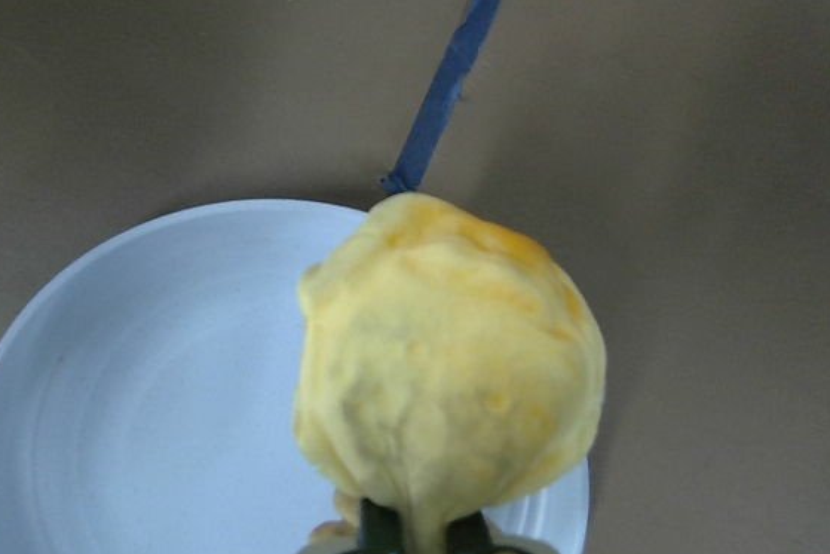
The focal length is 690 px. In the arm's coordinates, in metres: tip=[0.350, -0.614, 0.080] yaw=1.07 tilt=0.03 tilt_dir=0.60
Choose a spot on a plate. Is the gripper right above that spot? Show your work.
Plate: pixel (132, 465)
Where the gripper would land: (413, 507)
Gap right in the picture ≈ -0.093 m
Gap up in the picture ≈ -0.025 m, after correcting for the viewing angle (in raw pixels, the point is above the landing spot)
Picture right, in the arm's axes = (cos(yaw), sin(yaw)) = (cos(1.07), sin(1.07)) = (0.480, 0.877)
Picture up, in the arm's axes = (-sin(yaw), cos(yaw)) = (-0.877, 0.480)
Move = gap right · picture right + gap up · picture up = -0.093 · (0.480, 0.877) + (-0.025) · (-0.877, 0.480) = (-0.023, -0.094) m
New position = tip + move = (0.350, -0.614) + (-0.023, -0.094) = (0.327, -0.708) m
Distance to move = √((-0.023)² + (-0.094)²) = 0.097 m
Lined up (within 0.02 m)? 0.097 ≥ 0.02, so no
